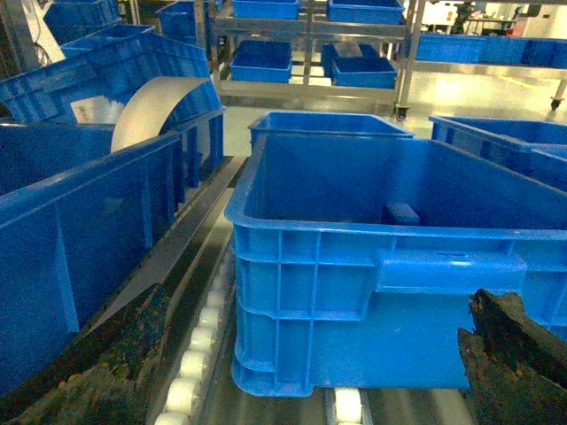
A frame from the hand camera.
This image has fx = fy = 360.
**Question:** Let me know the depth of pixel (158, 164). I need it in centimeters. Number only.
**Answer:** 54.9

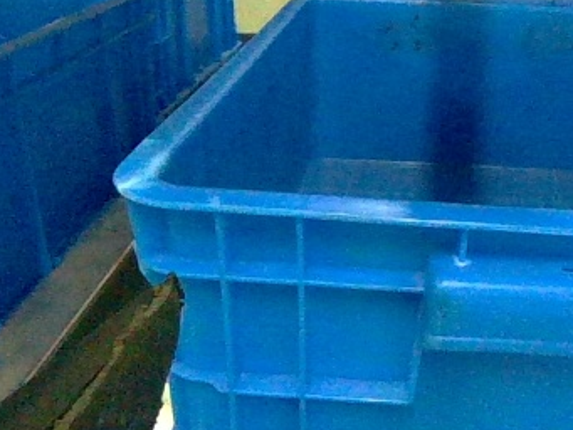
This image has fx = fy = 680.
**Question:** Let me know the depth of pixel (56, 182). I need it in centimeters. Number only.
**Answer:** 48.4

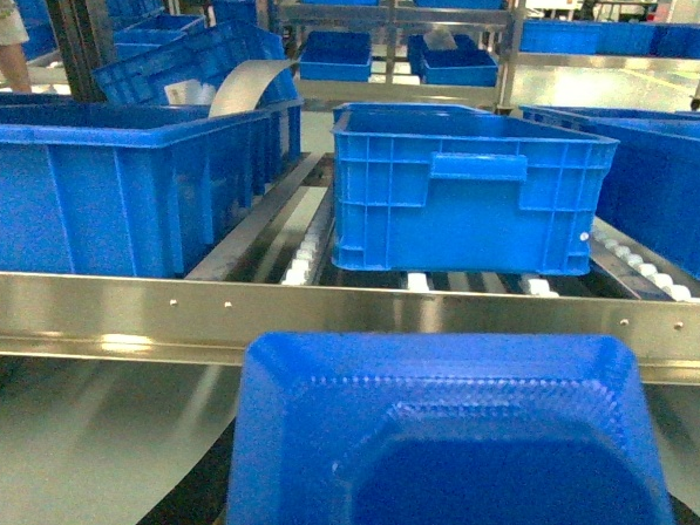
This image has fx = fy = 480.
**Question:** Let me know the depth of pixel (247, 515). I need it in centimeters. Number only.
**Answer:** 7.0

